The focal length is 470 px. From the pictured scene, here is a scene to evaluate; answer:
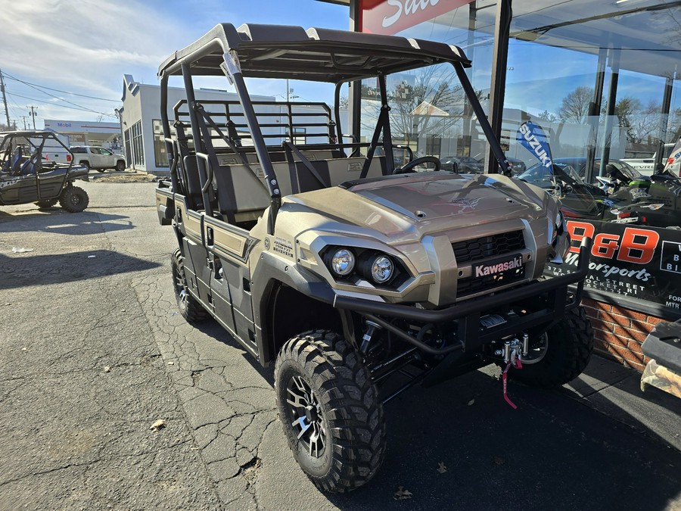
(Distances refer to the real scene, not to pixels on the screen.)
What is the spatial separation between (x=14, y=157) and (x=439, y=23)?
12095mm

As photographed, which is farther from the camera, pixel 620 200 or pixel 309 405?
pixel 620 200

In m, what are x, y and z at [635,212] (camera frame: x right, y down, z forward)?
(2.42, -0.35, 3.85)

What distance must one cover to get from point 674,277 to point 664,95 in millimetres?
1462

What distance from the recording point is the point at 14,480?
2570 millimetres

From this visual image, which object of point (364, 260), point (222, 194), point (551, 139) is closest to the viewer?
point (364, 260)

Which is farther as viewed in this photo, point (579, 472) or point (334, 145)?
point (334, 145)

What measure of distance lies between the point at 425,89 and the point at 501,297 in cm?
431

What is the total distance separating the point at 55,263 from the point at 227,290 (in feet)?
17.7

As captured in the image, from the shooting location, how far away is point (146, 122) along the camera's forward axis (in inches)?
1242

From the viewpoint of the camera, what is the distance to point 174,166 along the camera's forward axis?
162 inches

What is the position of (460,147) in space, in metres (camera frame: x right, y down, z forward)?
(1.44, -1.30, 5.65)

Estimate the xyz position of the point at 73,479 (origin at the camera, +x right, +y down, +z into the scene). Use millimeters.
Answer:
(-1458, 1225, 2566)

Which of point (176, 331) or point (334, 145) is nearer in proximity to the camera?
point (334, 145)

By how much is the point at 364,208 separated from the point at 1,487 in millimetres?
2444

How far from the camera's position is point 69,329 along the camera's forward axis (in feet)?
15.2

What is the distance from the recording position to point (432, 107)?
19.8 feet

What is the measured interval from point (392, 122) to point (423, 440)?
146 inches

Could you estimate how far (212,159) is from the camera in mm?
3359

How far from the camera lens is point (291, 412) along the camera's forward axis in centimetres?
265

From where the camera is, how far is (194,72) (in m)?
4.07

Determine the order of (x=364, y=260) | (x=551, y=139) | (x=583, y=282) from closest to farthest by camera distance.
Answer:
(x=364, y=260) → (x=583, y=282) → (x=551, y=139)

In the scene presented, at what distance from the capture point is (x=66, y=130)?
7075 centimetres
